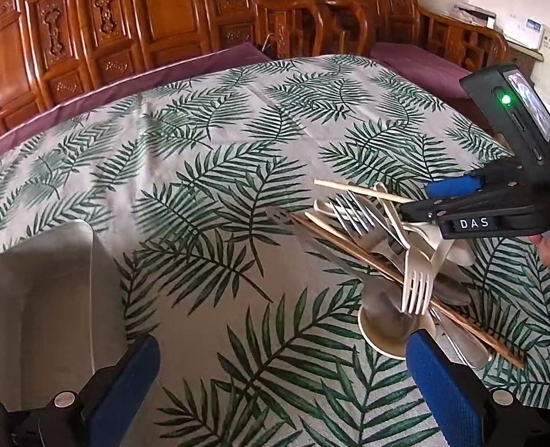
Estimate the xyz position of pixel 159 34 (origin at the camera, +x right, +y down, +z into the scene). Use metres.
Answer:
(-0.437, -0.724, 0.940)

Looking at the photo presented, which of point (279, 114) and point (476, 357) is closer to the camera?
point (476, 357)

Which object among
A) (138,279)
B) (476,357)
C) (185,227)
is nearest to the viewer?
(476,357)

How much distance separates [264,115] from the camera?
1.329 feet

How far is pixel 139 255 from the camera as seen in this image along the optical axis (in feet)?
0.804

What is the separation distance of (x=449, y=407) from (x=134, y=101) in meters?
0.590

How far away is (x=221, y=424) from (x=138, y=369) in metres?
0.094

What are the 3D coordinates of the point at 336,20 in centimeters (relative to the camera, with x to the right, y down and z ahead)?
(17.3, -59.9, 73.6)

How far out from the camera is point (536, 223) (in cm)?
13.0

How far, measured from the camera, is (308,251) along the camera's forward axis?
0.793ft

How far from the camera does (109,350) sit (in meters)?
0.154

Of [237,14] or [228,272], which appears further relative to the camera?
[237,14]

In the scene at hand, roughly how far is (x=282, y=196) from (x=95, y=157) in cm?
27.3

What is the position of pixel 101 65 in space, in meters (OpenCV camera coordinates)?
(-0.664, -0.621, 0.918)

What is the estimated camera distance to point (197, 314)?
20.7 centimetres

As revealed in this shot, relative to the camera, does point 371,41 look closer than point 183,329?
No

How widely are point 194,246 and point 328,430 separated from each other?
0.575 feet

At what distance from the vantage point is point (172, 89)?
50.3 cm

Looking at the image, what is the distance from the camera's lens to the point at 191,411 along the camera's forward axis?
15.8 cm

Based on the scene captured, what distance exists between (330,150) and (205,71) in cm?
72.9

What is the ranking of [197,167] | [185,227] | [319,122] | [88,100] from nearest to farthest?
[185,227] < [197,167] < [319,122] < [88,100]

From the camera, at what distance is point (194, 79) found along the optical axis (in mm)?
530

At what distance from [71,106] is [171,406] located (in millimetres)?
1087
